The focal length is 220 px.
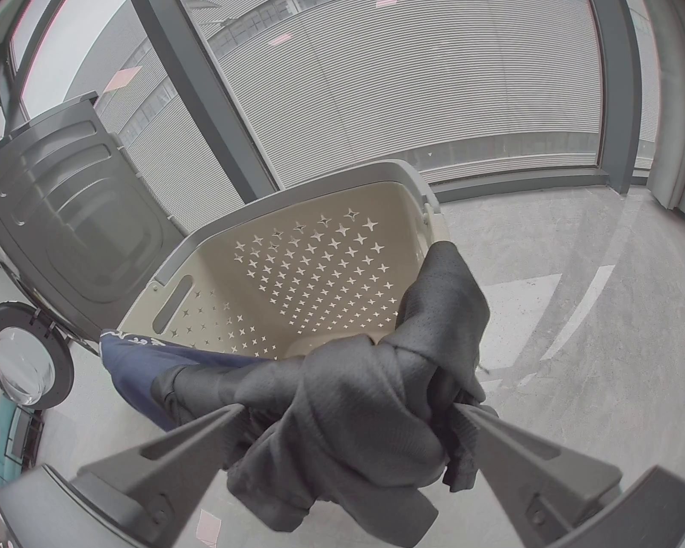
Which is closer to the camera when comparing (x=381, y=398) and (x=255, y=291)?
(x=381, y=398)

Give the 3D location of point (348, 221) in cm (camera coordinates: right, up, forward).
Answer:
(0.8, 7.2, 30.3)

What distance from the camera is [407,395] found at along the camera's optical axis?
66 millimetres

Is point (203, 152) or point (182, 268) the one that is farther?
point (203, 152)

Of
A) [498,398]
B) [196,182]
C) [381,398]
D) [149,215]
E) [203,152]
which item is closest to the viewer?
[381,398]

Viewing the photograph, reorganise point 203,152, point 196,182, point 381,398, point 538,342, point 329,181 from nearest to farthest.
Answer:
1. point 381,398
2. point 329,181
3. point 538,342
4. point 203,152
5. point 196,182

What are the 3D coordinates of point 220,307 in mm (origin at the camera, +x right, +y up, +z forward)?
(-230, -61, 385)

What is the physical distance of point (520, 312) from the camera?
15.72 inches

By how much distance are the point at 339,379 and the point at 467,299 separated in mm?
60

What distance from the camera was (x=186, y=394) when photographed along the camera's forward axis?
5.16 inches

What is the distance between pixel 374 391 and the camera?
0.063 m

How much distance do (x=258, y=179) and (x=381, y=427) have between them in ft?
2.944

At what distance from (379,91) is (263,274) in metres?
0.708

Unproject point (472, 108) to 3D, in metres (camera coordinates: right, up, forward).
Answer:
(0.448, 0.590, 0.611)

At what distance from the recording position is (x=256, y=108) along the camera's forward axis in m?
0.689

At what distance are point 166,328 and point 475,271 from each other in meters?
0.666

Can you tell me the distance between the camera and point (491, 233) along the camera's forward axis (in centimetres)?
60.0

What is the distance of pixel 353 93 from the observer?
642 mm

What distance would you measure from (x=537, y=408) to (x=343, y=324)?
16.46 inches

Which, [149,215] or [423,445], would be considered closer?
[423,445]

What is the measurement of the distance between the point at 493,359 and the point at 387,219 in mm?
336

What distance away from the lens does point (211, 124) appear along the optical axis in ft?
1.931

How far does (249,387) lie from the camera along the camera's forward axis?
8.6 cm
